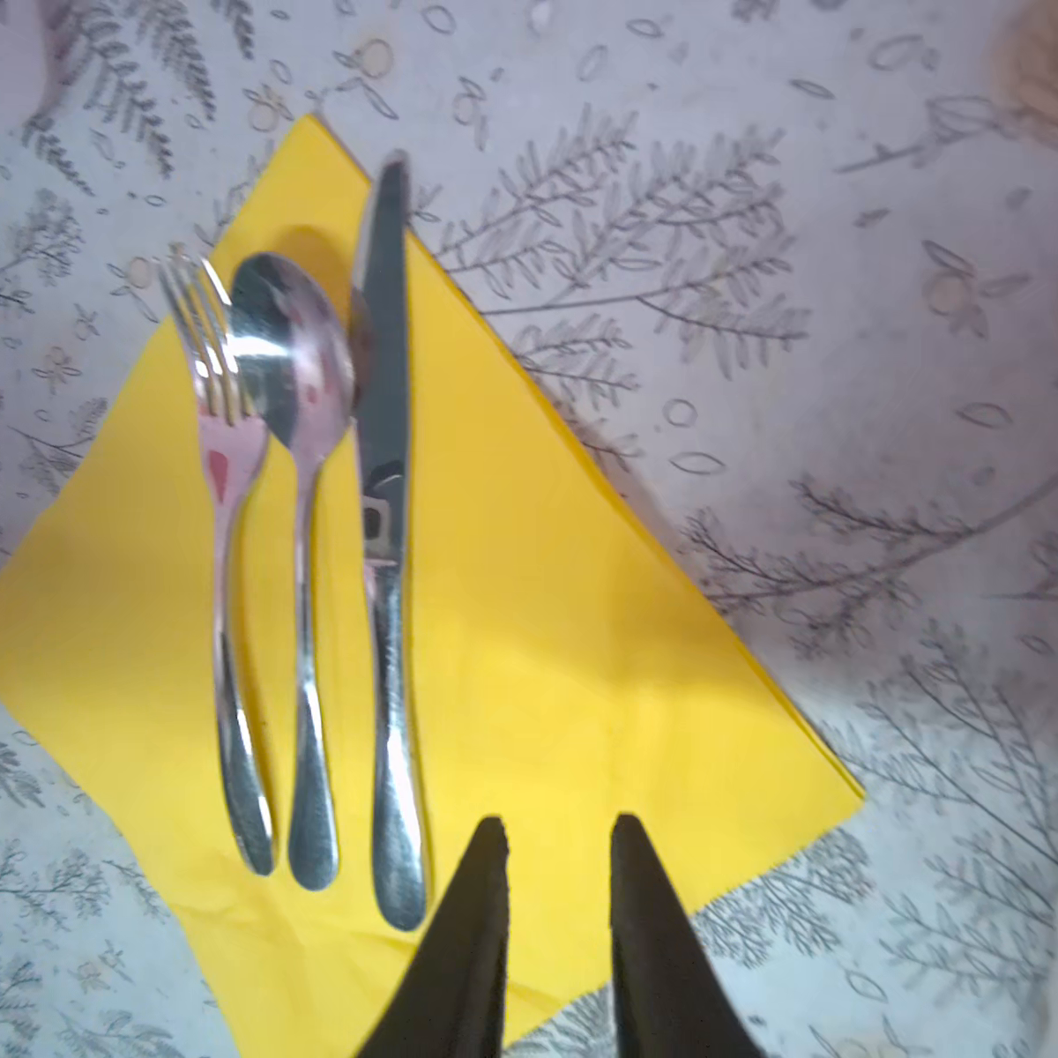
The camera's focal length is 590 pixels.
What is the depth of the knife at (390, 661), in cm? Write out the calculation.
Actual span ~ 18.7 cm
Edges: (378, 172), (398, 929)
Span in the image = sqrt((398 - 378)**2 + (929 - 172)**2) = 757 px
Distance = focal length * actual span / span in the image = 590 * 18.7 / 757 = 14.6 cm
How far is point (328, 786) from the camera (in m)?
0.170
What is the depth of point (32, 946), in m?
0.221
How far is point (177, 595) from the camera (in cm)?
17.6
